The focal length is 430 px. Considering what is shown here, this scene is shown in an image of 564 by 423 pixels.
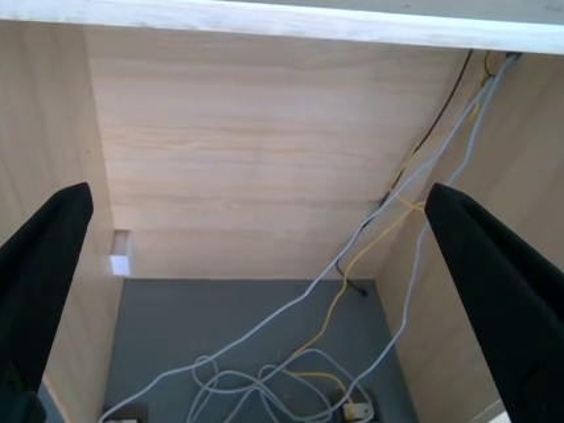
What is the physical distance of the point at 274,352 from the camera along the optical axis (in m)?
1.154

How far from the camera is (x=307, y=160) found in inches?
39.20

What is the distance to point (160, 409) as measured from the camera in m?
1.019

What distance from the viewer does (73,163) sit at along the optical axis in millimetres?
657

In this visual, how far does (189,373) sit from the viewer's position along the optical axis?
3.547ft

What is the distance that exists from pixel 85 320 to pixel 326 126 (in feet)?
1.967

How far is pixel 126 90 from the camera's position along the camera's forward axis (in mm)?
802

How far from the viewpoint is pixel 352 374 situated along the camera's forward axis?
1.156m

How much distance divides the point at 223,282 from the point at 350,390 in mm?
426

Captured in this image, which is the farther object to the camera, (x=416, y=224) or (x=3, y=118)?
(x=416, y=224)

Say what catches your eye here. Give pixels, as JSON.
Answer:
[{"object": "cables", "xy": [399, 218]}]

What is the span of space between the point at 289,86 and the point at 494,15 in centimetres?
61.6

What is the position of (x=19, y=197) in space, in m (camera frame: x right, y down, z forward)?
(-0.273, -0.014, 0.446)

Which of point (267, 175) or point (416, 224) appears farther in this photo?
point (416, 224)

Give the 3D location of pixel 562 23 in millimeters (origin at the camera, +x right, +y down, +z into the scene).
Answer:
(152, -103, 267)

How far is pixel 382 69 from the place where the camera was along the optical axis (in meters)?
0.865

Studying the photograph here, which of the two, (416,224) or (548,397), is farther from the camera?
(416,224)

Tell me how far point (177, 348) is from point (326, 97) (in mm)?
701
